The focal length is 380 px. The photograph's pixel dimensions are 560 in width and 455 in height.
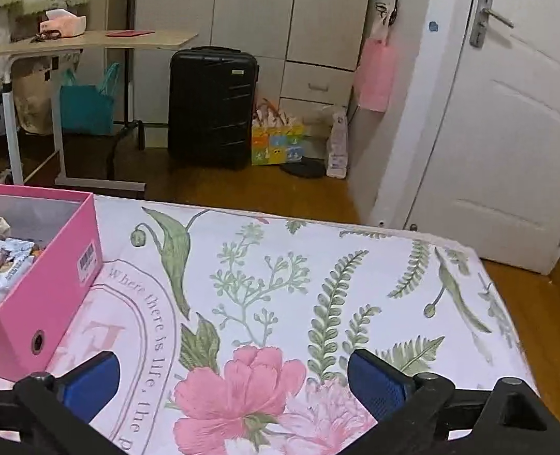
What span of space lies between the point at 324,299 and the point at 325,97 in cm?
154.4

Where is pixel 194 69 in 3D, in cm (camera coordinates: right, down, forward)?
(-32.7, -65.2, 145.8)

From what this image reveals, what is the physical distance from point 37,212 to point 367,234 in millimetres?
496

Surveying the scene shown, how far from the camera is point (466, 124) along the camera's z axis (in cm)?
123.0

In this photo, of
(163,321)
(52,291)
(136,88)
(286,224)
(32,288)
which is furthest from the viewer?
(136,88)

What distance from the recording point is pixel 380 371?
0.365ft

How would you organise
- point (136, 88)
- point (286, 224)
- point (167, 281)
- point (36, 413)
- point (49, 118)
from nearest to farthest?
point (36, 413)
point (167, 281)
point (286, 224)
point (49, 118)
point (136, 88)

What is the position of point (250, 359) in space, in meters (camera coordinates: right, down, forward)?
(-0.028, 0.134, 0.378)

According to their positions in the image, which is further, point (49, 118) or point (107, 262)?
point (49, 118)

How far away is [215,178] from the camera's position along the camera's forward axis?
167.2 cm

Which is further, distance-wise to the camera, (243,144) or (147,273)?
(243,144)

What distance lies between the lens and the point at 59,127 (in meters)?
1.25

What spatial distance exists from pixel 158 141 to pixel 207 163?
30.7cm

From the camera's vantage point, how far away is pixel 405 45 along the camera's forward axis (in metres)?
1.22

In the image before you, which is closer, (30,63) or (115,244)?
(115,244)

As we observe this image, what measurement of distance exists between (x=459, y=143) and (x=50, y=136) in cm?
164.0

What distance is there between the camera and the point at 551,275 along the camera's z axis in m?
1.51

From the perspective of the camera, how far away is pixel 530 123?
118.9 centimetres

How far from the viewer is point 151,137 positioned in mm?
1790

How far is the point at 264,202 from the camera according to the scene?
157.6 cm

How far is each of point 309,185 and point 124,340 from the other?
1.46 meters

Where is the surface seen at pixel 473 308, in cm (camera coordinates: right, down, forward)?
(28.0, 10.6, 49.6)

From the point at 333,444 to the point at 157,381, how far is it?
0.18 metres
